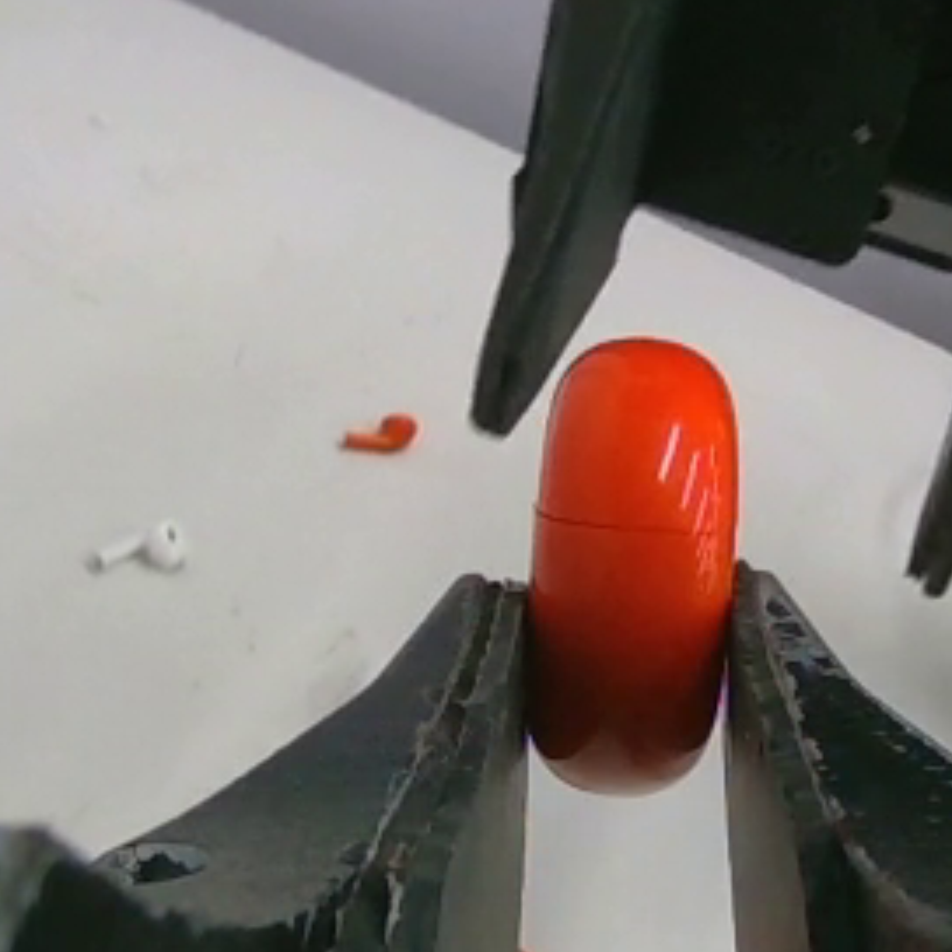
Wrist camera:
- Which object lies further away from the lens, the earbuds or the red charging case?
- the earbuds
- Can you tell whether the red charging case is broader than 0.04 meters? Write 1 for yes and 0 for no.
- 0
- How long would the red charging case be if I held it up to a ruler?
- 0.045 meters
